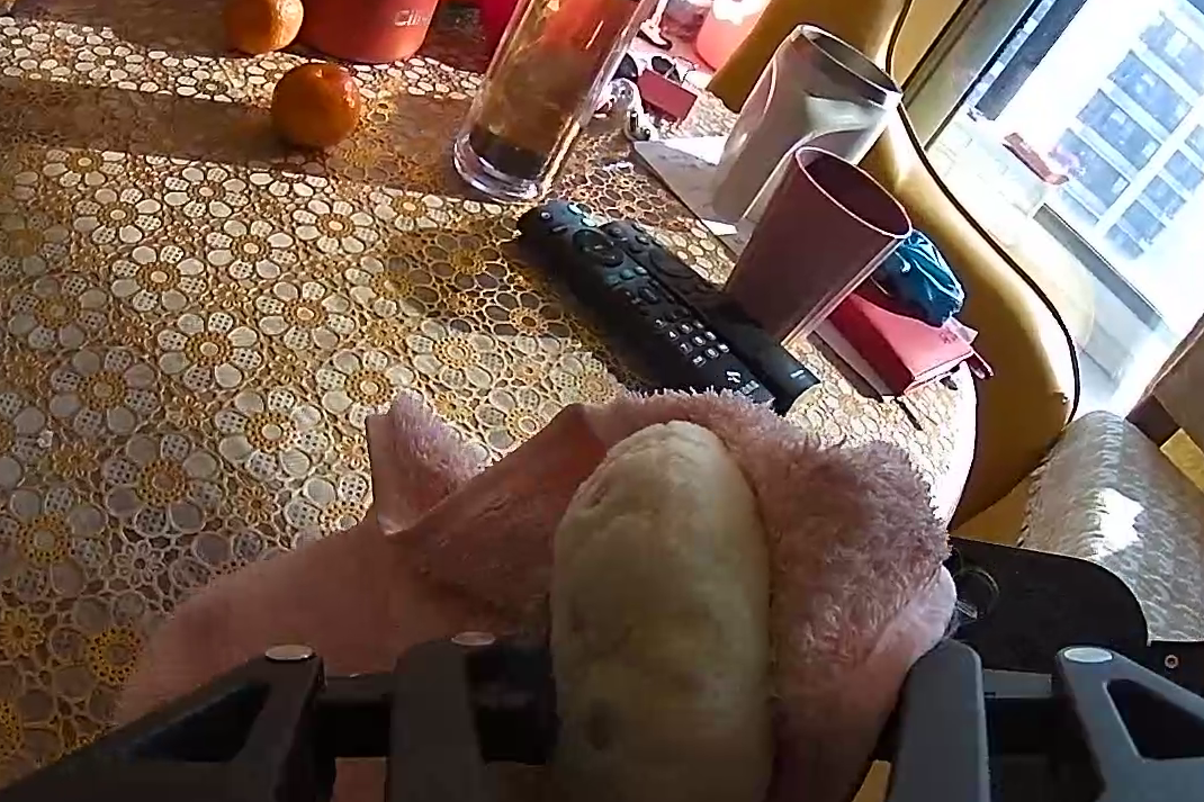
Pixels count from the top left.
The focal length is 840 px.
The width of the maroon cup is 0.068 m.
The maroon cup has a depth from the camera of 0.433 m.
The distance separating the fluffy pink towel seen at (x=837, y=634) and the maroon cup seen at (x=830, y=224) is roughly 0.361 m.
